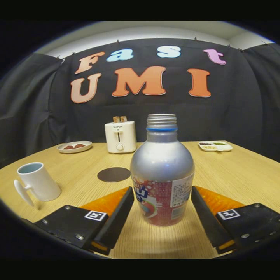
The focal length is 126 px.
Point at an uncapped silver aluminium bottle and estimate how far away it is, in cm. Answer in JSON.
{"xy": [162, 171], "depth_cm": 10.7}
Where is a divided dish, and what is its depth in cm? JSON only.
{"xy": [215, 145], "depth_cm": 59.4}
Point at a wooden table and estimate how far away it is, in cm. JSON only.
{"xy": [256, 175], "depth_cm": 28.1}
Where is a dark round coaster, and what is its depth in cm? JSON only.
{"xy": [114, 174], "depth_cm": 34.7}
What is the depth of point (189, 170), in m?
0.117
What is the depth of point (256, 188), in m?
0.216
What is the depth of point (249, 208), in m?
0.067
